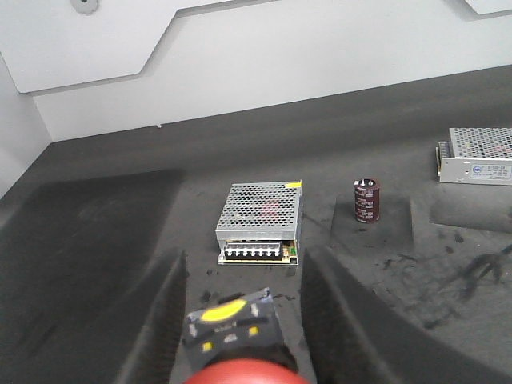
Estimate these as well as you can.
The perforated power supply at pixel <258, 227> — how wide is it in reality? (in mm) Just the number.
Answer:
99
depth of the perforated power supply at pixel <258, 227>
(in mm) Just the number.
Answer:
462
